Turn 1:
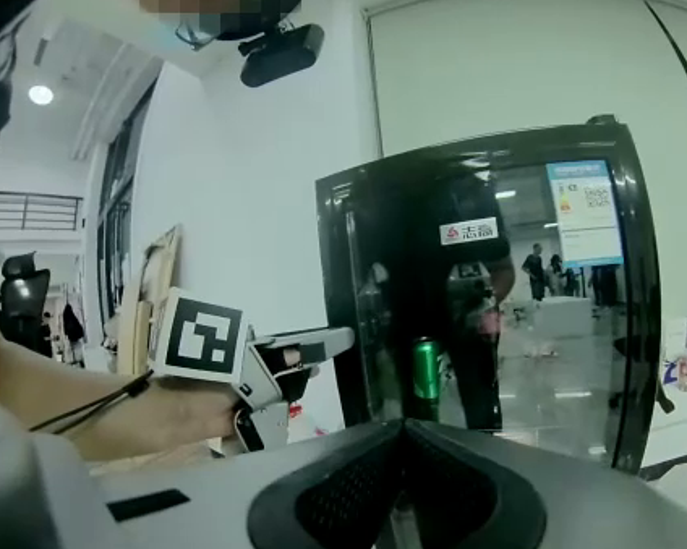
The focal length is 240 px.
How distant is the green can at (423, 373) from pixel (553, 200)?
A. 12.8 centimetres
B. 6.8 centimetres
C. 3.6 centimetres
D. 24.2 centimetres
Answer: D.
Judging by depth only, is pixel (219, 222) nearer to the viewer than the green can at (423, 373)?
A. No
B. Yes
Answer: A.
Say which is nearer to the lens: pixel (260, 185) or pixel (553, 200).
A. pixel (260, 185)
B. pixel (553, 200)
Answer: B.
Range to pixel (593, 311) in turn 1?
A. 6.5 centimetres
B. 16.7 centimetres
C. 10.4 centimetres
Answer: B.
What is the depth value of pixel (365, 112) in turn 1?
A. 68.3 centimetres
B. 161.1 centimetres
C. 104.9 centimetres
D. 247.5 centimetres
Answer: C.
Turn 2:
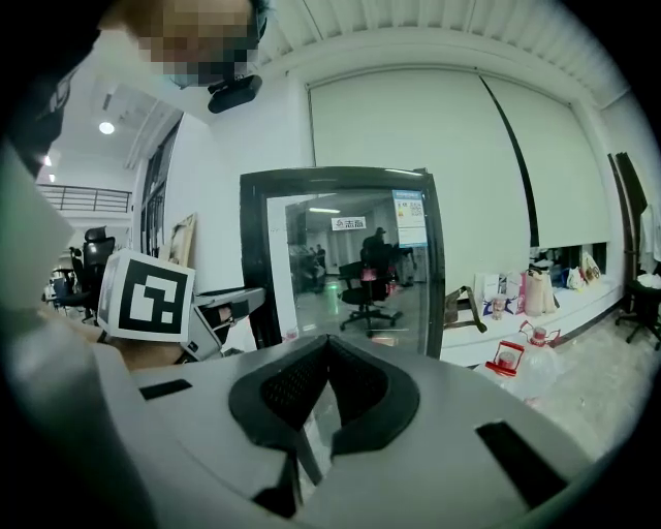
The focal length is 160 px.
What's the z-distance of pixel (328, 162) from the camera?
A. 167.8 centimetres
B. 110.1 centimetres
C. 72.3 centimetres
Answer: B.
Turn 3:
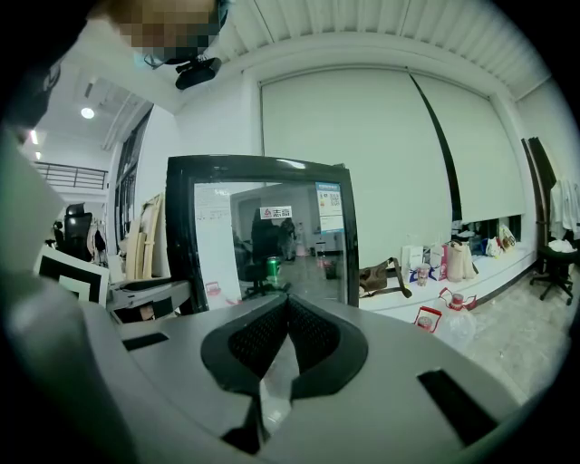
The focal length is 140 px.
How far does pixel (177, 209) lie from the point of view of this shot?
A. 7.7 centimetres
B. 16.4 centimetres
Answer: B.
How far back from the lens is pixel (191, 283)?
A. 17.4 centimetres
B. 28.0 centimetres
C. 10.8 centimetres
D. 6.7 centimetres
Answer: A.
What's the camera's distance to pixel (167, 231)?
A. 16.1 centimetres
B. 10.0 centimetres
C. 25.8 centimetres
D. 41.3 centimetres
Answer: A.
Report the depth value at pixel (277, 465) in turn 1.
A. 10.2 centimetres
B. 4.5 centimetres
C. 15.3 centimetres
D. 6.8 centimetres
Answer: D.
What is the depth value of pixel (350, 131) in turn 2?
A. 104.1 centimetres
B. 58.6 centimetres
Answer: A.
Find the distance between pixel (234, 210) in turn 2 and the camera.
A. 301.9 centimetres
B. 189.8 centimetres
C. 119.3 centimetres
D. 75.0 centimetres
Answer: C.
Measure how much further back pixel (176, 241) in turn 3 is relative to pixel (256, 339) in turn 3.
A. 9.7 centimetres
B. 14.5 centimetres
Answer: A.
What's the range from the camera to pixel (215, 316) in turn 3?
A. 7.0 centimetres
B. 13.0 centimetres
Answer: A.
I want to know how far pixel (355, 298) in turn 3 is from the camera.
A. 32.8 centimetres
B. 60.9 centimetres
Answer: A.
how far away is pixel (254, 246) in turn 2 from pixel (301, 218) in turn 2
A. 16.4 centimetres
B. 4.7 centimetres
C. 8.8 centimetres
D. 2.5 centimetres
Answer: C.
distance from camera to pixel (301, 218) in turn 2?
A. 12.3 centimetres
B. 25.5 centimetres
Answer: B.
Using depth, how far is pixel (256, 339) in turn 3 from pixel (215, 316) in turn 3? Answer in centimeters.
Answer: 2.9 centimetres.
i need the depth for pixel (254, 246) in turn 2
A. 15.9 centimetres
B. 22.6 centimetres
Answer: B.
